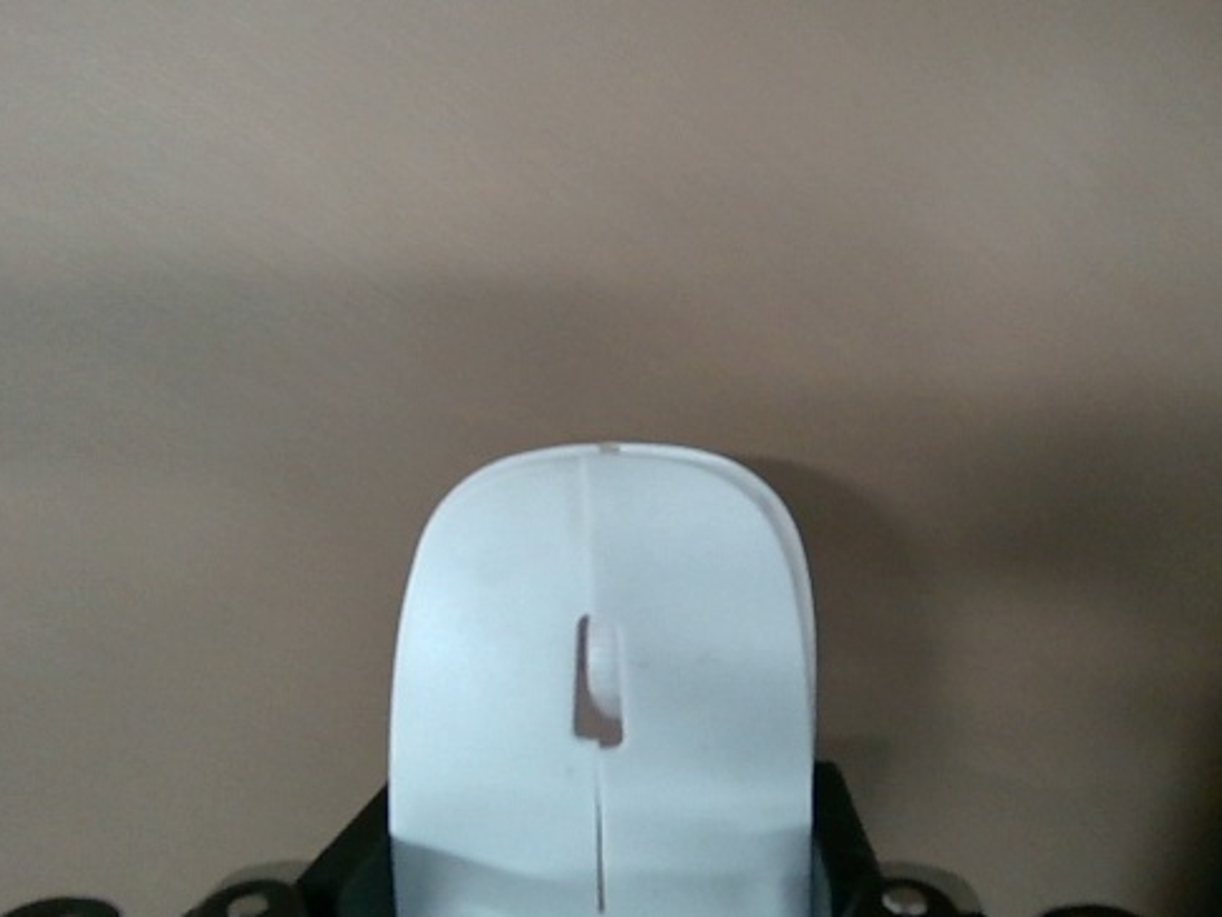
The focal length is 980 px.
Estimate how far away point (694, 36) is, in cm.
14.1
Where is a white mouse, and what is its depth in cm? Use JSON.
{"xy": [605, 699], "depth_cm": 12.4}
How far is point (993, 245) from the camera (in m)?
0.144
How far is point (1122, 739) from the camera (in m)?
0.154
